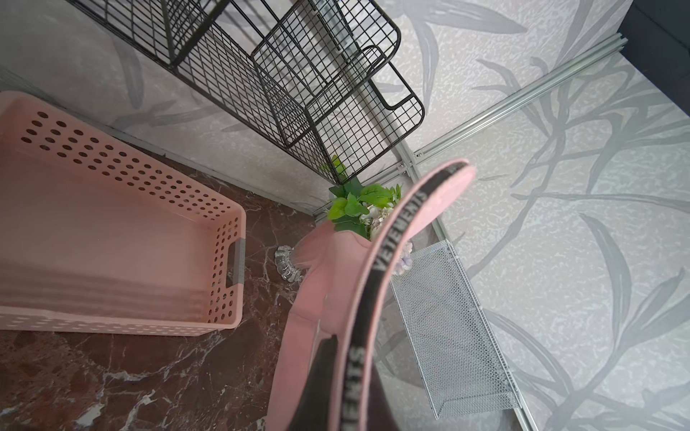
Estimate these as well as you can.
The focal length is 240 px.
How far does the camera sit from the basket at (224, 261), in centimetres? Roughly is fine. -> 43 centimeters.
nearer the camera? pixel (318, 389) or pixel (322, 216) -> Pixel (318, 389).
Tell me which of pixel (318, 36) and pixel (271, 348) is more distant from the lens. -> Pixel (271, 348).
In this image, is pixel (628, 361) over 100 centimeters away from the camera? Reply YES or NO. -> NO.
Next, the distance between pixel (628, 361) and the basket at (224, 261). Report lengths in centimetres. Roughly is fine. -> 84 centimeters.
